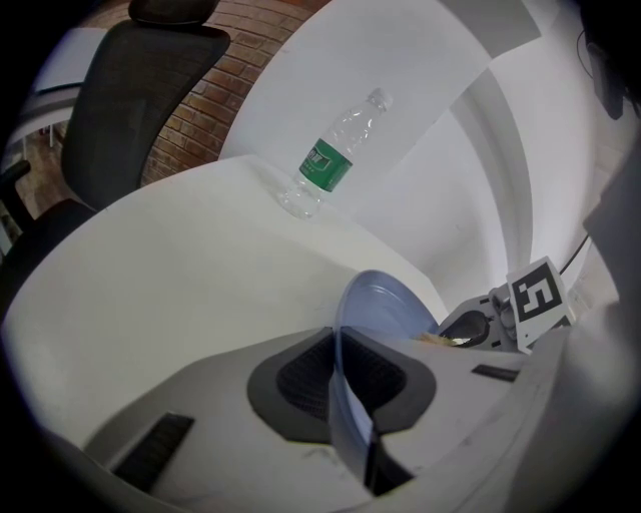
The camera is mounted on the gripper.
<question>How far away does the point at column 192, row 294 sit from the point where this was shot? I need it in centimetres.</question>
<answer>8.3 cm</answer>
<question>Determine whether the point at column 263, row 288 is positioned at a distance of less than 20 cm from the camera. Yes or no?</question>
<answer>yes</answer>
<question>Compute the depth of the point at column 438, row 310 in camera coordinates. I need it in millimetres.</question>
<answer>425 mm</answer>
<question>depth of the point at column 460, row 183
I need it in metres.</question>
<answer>0.512 m</answer>
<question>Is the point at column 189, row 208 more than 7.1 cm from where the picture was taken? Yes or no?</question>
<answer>yes</answer>
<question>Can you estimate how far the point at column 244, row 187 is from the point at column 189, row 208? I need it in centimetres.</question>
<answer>10.2 cm</answer>
